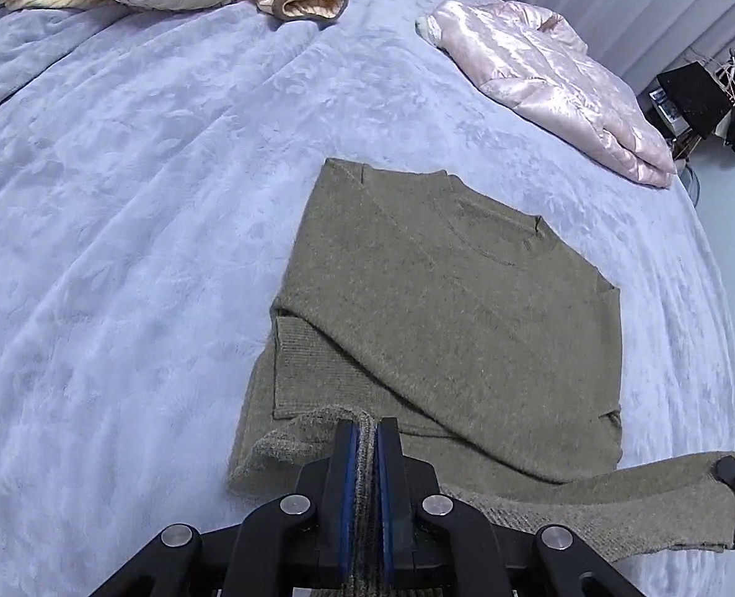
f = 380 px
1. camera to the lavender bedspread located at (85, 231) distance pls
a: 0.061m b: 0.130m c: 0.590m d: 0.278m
d: 0.278m
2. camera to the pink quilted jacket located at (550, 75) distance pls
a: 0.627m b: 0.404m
a: 0.627m
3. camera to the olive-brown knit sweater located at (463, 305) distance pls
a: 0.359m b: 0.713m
a: 0.359m
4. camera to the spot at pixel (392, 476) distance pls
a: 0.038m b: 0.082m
b: 0.082m
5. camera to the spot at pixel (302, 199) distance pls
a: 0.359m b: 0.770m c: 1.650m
a: 0.359m
